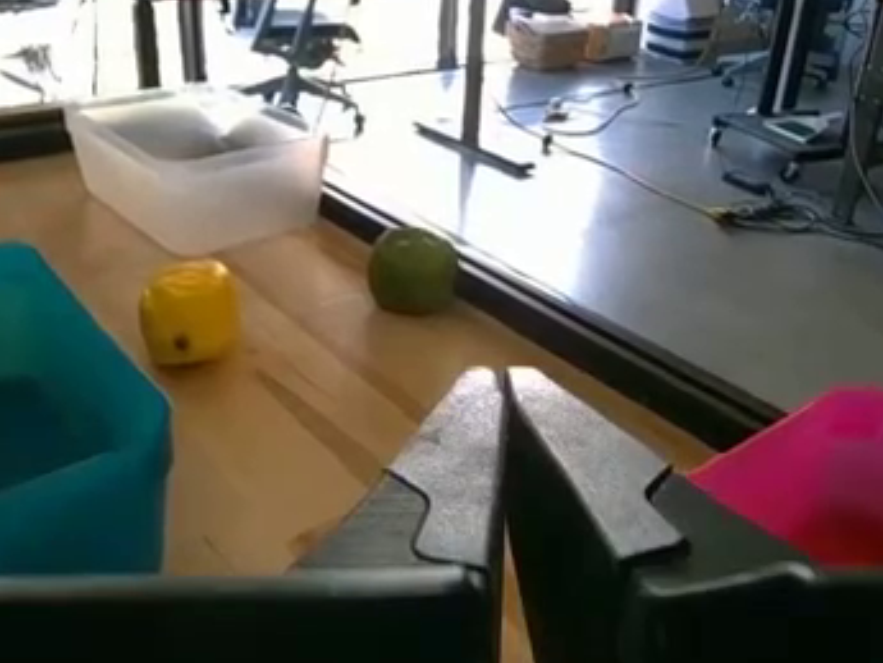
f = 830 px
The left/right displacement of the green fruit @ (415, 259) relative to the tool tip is 0.023 meters to the left.
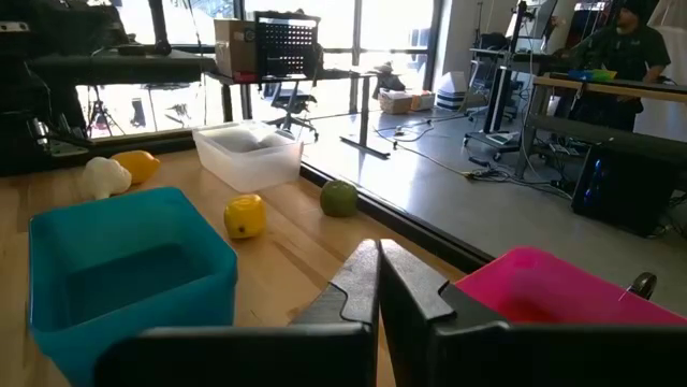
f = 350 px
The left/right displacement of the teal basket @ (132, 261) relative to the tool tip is 0.238 meters to the left.
